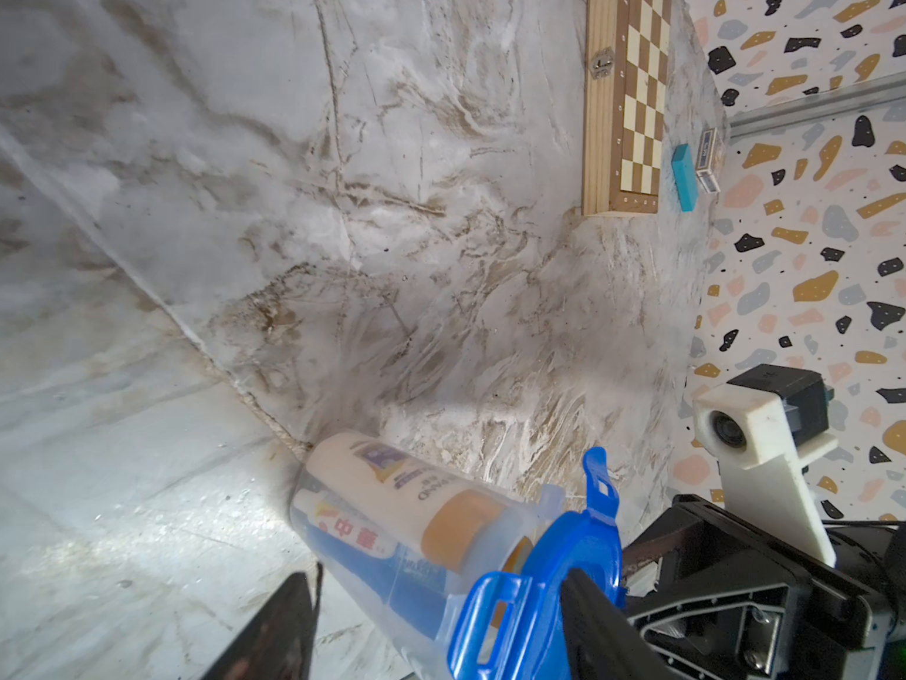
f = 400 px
Determine the vertical component, in the gripper camera image, of the blue lid at column 524, row 673's offset from the gripper's pointing line.
6 cm down

Could you work out how far sideways the hand needs to shift to line up with the blue lid at column 524, row 673?
3 cm right

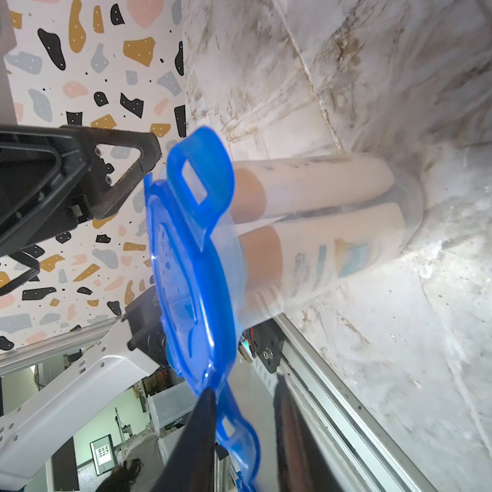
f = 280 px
Determine the vertical component, in the gripper camera image, of the lid's offset from the gripper's pointing line.
6 cm up

Could you work out how far sideways the hand needs to shift to line up with the lid?
2 cm left

